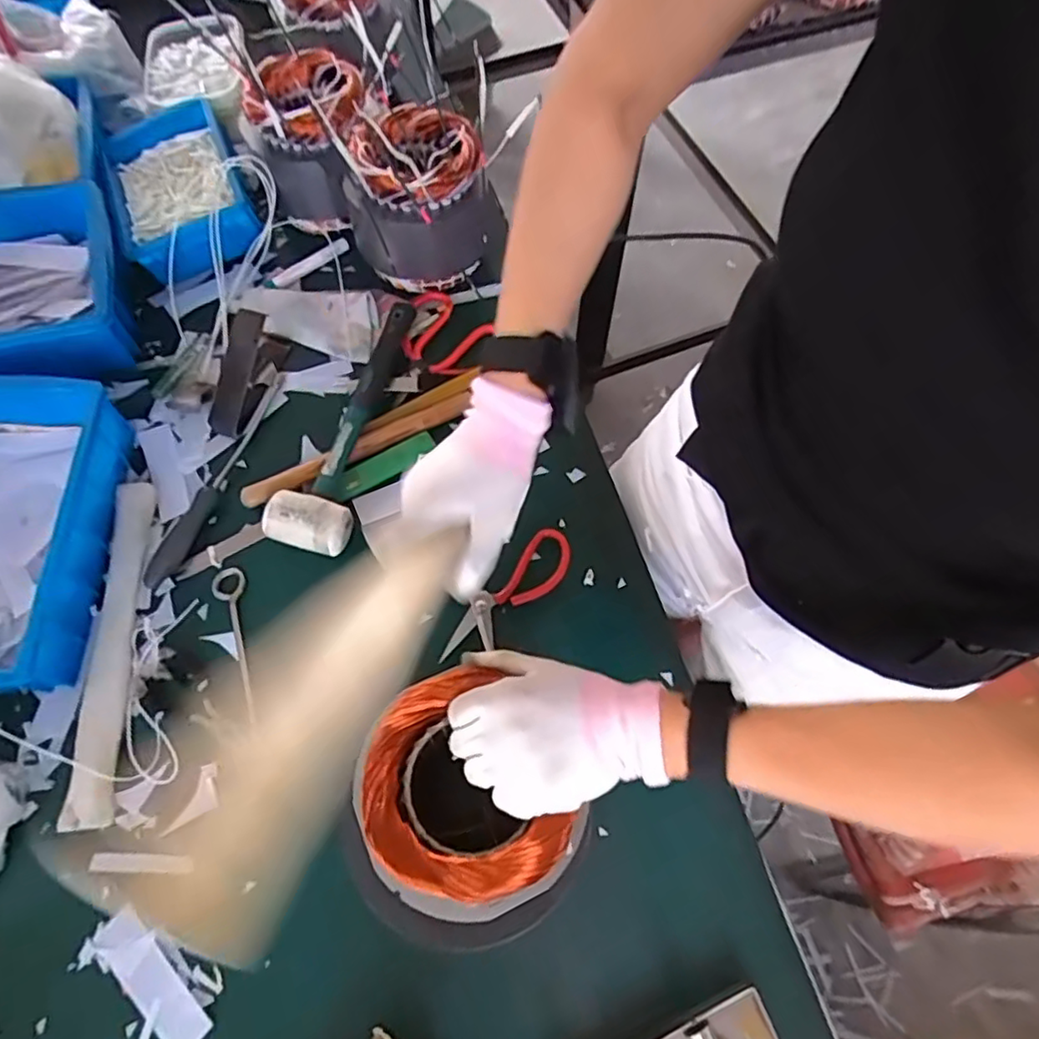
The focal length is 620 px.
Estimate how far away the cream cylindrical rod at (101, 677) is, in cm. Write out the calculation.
Edge pixels: (147, 482), (83, 829)
Actual size: about 30.9 cm
Size in pixels = sqrt((147 - 83)^2 + (829 - 482)^2) = 353 px
Depth = focal length * actual size / size in pixels = 620 * 30.9 / 353 = 54.3 cm
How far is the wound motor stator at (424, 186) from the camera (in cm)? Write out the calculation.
Edge pixels: (423, 104), (423, 290)
Actual size: about 20.5 cm
Size in pixels = 290 - 104 = 186 px
Depth = focal length * actual size / size in pixels = 620 * 20.5 / 186 = 68.3 cm
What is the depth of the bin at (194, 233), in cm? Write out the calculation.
Edge pixels: (144, 118), (209, 273)
Actual size: about 19.5 cm
Size in pixels = sqrt((209 - 144)^2 + (273 - 118)^2) = 168 px
Depth = focal length * actual size / size in pixels = 620 * 19.5 / 168 = 72.0 cm
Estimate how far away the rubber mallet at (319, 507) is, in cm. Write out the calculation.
Edge pixels: (401, 301), (326, 557)
Actual size: about 26.7 cm
Size in pixels = sqrt((401 - 326)^2 + (557 - 301)^2) = 267 px
Depth = focal length * actual size / size in pixels = 620 * 26.7 / 267 = 62.0 cm
